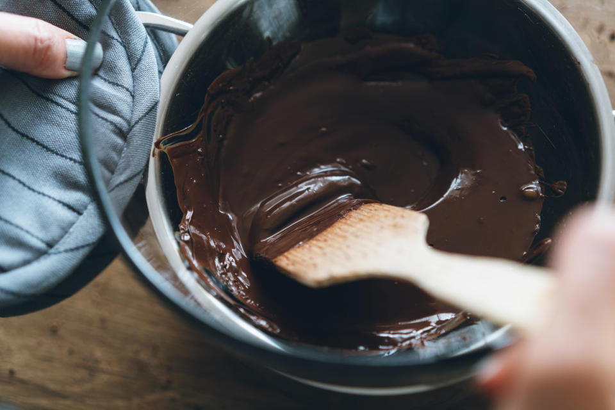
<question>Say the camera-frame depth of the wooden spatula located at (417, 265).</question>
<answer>19.4 cm.</answer>
